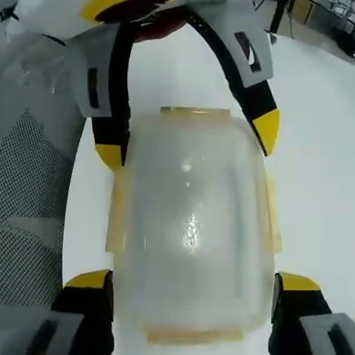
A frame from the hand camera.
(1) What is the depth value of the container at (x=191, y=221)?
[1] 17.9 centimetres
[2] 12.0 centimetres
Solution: 1
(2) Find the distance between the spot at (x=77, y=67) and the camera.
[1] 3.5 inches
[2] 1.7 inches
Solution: 1
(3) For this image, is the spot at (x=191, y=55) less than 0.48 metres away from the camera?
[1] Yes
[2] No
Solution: 1
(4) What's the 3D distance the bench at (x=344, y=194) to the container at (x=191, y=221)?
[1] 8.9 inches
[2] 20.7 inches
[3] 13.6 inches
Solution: 1
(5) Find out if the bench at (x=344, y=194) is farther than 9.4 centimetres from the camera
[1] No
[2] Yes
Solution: 2
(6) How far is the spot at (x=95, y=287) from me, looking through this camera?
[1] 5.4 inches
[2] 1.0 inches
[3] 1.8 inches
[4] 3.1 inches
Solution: 4
